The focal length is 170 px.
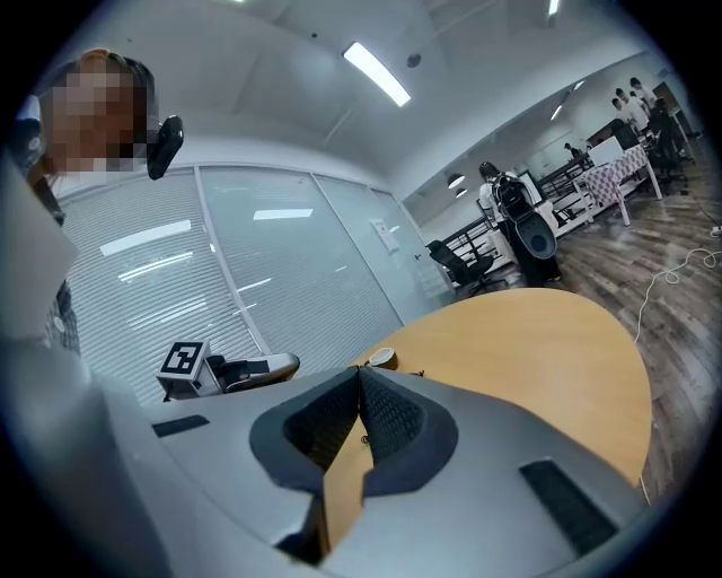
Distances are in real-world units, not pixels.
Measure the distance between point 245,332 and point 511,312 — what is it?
1.111 m

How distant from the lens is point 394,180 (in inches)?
125.45

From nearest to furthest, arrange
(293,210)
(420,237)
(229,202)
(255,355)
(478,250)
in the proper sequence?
(255,355) → (229,202) → (293,210) → (478,250) → (420,237)

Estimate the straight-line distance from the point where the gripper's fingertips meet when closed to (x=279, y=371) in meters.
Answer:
0.158

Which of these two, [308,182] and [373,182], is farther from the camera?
[373,182]

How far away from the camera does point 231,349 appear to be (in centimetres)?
66.5

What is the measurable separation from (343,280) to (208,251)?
928mm

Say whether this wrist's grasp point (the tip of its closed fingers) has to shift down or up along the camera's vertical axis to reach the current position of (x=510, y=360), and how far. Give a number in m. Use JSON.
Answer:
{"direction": "down", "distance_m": 0.119}

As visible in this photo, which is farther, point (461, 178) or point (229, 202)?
point (461, 178)

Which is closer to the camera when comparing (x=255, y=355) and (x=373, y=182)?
(x=255, y=355)

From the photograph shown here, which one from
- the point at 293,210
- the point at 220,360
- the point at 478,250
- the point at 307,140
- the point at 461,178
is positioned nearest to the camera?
the point at 220,360

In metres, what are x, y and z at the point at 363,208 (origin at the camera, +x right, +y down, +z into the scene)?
(0.034, -0.996, 2.077)

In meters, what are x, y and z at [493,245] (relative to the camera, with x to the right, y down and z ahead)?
(1.877, -0.570, 2.028)

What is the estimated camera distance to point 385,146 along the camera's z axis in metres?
2.994

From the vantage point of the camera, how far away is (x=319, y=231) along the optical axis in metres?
1.374

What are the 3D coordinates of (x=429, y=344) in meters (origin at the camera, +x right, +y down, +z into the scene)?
(0.263, 0.228, 0.612)

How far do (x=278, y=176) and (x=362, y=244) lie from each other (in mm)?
1041

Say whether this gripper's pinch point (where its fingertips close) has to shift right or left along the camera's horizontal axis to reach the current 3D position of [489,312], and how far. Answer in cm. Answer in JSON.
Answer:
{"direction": "right", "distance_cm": 47.8}

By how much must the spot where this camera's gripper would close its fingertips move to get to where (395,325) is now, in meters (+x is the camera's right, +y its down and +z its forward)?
(0.322, 0.315, 1.421)

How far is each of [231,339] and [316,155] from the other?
7.551 ft

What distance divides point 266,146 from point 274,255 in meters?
1.384

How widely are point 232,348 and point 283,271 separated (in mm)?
533

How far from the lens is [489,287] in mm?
2234

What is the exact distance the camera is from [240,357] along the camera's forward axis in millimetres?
674

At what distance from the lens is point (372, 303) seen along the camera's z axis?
57.04 inches

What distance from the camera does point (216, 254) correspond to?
0.762 meters

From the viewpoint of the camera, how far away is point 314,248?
1261 millimetres
